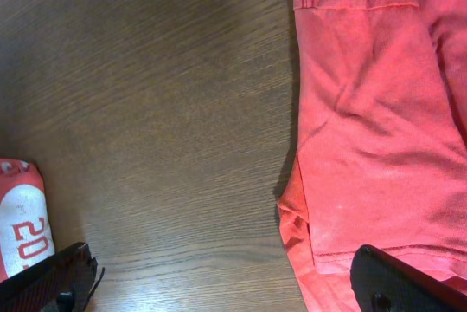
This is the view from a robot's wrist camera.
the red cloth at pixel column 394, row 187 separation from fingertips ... 0.15 meters.
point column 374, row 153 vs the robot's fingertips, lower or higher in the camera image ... Higher.
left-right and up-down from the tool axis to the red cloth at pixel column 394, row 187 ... Right 0.12 meters, down 0.03 meters.
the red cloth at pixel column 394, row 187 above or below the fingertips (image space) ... Above.
